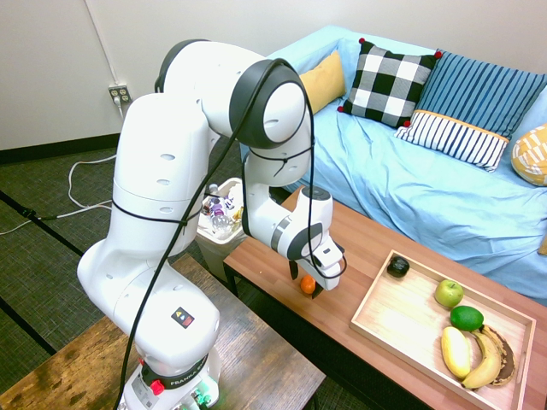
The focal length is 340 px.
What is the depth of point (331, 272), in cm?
83.2
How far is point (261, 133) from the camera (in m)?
0.402
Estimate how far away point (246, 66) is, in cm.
39.9
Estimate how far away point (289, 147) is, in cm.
53.8
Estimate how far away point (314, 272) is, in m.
0.887
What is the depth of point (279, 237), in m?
0.735
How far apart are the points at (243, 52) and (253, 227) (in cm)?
42.8
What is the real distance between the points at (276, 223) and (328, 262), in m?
0.174
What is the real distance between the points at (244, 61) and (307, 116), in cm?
15.4
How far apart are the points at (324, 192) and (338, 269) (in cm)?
20.7
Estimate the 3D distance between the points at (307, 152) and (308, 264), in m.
0.412
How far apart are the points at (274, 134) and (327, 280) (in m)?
0.526
